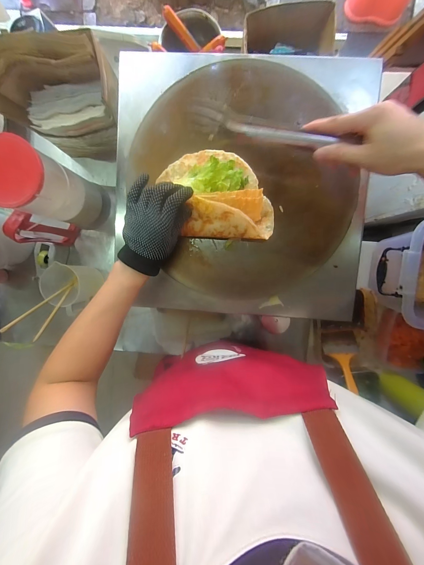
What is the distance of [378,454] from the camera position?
0.198 m

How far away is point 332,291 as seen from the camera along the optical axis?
0.435 metres

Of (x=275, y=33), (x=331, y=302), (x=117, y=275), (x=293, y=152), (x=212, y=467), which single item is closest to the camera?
(x=212, y=467)

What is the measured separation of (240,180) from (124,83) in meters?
0.291

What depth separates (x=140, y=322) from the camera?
2.156ft

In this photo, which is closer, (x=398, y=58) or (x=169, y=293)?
(x=169, y=293)

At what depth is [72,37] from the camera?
1.271 feet

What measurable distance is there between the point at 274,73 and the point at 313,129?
0.160 metres

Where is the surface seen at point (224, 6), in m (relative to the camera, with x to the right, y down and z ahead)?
(0.079, -1.818, 1.546)

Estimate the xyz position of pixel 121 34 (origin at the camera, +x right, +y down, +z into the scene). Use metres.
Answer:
(-0.176, -0.480, 0.454)

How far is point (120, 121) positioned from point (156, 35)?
0.235 metres

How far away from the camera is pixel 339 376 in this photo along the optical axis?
0.580 m

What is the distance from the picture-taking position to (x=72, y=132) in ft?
1.606

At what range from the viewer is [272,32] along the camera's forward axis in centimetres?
48.8

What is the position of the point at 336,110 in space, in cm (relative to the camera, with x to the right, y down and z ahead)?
(20.3, -28.1, 38.2)

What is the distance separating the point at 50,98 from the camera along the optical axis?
1.504 feet

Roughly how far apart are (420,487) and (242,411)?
0.475 ft

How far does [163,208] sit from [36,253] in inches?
18.52

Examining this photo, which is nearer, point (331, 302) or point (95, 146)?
point (331, 302)

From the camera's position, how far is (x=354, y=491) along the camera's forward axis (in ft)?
0.580

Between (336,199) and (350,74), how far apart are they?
0.765ft

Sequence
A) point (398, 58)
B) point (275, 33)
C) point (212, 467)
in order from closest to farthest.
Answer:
point (212, 467), point (275, 33), point (398, 58)

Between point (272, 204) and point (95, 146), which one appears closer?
point (272, 204)
